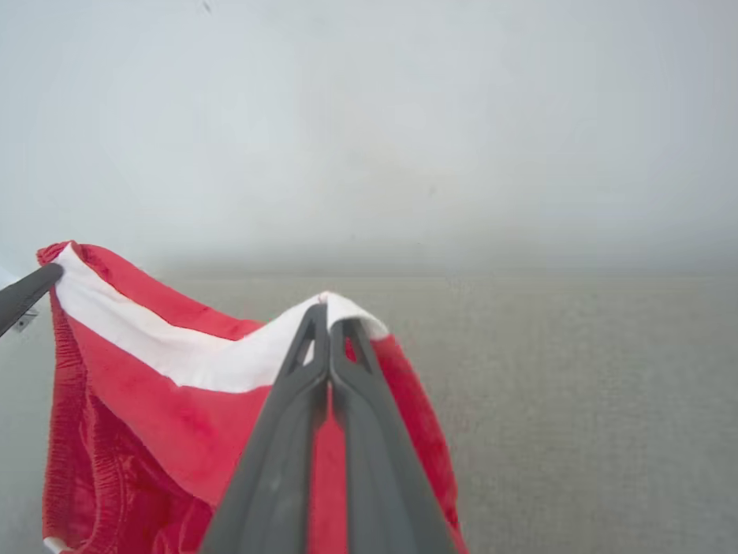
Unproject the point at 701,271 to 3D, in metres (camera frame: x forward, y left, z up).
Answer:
(0.455, -0.378, 0.006)

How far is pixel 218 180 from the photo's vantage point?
536 mm

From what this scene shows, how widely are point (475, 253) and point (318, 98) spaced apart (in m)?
0.269

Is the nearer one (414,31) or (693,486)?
(693,486)

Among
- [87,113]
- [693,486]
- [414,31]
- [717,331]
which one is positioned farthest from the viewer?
[87,113]

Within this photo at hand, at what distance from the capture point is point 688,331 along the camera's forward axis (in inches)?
11.05

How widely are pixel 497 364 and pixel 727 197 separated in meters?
0.310

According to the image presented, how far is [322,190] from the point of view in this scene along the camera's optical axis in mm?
507

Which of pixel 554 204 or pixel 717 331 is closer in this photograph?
pixel 717 331

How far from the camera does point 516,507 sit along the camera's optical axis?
0.222 metres

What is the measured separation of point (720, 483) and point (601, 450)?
5.9 cm

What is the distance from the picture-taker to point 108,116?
500mm

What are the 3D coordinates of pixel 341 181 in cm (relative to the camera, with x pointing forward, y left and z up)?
(49.2, 3.5, 11.8)

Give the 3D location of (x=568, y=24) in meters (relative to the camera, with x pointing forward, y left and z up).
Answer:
(0.337, -0.163, 0.206)

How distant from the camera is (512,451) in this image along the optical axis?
24.6 centimetres

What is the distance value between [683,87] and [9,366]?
0.819m

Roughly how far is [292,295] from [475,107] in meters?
0.264

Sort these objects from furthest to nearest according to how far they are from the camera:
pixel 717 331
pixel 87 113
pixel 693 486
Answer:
pixel 87 113, pixel 717 331, pixel 693 486

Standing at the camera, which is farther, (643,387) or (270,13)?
(270,13)

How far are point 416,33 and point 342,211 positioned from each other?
220mm

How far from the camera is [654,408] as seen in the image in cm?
24.7

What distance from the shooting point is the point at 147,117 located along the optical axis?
1.606ft

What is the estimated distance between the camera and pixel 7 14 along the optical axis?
16.96 inches
